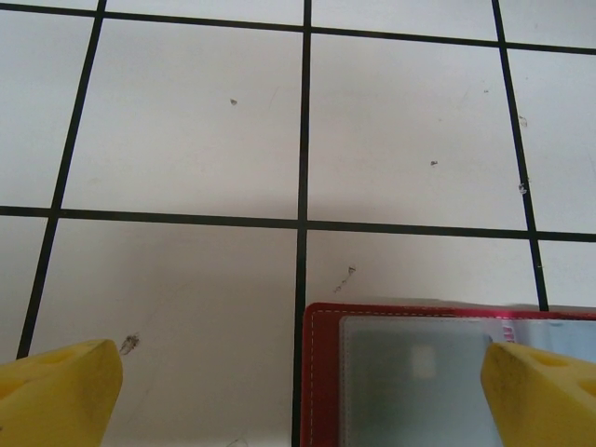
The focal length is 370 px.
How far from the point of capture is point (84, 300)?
0.14m

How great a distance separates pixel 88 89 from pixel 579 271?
0.23 meters

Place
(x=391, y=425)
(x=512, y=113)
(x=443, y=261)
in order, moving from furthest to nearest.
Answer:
(x=512, y=113)
(x=443, y=261)
(x=391, y=425)

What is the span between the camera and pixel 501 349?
8.7 centimetres

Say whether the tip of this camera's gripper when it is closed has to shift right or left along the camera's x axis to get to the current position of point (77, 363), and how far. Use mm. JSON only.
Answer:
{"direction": "left", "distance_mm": 48}

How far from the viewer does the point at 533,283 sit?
0.15 m

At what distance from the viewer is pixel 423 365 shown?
0.455 feet

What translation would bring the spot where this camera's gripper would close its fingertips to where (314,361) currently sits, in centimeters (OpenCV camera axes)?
(0.5, 1.6, 4.2)

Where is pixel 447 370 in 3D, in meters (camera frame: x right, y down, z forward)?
(0.057, 0.055, 0.138)

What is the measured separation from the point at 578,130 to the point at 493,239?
7.5 cm

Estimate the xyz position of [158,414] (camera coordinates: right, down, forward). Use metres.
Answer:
(-0.049, 0.067, 0.129)

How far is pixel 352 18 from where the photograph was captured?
18.4cm

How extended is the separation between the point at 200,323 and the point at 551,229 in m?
0.15

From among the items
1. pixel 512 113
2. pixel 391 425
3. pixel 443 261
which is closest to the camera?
pixel 391 425

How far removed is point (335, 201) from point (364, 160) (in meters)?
0.02

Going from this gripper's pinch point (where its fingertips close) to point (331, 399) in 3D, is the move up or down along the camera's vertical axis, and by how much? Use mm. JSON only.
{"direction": "down", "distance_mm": 29}

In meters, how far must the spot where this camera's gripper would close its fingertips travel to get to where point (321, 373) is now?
0.05

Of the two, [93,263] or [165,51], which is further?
[165,51]

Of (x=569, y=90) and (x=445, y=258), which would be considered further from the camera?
(x=569, y=90)

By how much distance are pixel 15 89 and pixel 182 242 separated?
0.10 meters

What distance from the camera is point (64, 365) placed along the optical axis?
0.08m

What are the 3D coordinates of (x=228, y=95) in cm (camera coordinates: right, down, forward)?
(-3.1, -5.9, 16.7)

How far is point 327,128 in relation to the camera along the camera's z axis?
0.17 m

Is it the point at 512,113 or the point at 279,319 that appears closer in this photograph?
the point at 279,319

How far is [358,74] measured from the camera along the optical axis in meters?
0.17

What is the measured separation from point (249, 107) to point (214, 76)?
2.3 cm

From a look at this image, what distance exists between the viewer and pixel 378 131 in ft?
0.55
